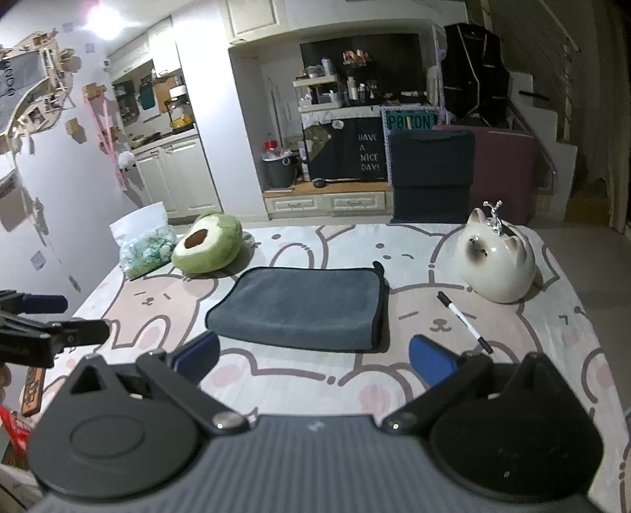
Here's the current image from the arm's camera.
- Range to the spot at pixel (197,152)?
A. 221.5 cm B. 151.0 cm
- A
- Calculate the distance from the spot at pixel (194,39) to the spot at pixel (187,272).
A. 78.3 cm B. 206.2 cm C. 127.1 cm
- B
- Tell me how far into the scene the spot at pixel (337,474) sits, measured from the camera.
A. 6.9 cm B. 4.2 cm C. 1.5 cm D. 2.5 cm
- B
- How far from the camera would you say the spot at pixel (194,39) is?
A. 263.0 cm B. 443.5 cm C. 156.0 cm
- C
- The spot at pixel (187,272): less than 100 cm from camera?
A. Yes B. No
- A
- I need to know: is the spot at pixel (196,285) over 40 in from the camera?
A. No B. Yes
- A
